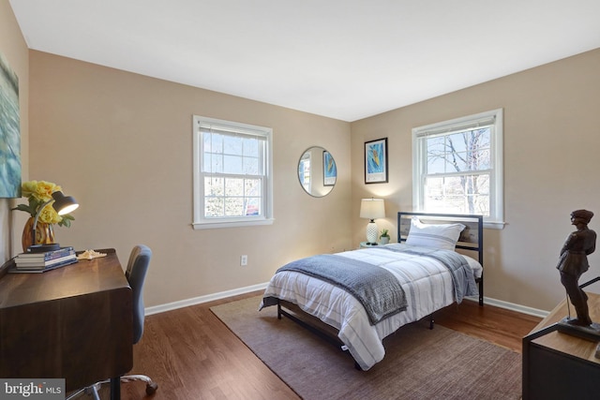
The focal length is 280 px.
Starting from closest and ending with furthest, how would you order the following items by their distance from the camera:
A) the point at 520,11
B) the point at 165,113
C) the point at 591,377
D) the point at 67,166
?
the point at 591,377 < the point at 520,11 < the point at 67,166 < the point at 165,113

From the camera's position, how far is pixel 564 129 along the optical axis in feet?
8.55

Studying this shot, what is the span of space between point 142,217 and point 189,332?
125cm

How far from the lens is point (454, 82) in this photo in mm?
3141

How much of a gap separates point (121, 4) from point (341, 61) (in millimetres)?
1775

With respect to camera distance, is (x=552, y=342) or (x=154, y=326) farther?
(x=154, y=326)

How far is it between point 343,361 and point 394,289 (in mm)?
649

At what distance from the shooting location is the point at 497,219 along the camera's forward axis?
3.05 m

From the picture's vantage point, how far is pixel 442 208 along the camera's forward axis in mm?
3580

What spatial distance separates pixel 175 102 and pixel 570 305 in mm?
3817

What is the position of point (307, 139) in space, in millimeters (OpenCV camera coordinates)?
(121, -925, 4188)

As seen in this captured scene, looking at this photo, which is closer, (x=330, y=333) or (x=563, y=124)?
(x=330, y=333)

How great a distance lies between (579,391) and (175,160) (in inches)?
134

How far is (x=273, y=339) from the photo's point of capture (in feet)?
7.79

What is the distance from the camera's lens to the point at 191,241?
10.4 ft

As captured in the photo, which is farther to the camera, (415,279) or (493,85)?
(493,85)

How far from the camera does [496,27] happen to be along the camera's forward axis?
211 cm

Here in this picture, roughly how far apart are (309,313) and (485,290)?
2224 millimetres

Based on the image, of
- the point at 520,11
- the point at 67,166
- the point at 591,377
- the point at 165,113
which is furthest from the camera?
the point at 165,113

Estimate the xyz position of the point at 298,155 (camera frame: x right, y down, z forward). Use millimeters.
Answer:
(-21, -665, 4078)

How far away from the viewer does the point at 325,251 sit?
14.5 ft

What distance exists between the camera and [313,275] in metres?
2.38

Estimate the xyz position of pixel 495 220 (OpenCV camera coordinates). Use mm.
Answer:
(2175, 229, 3070)
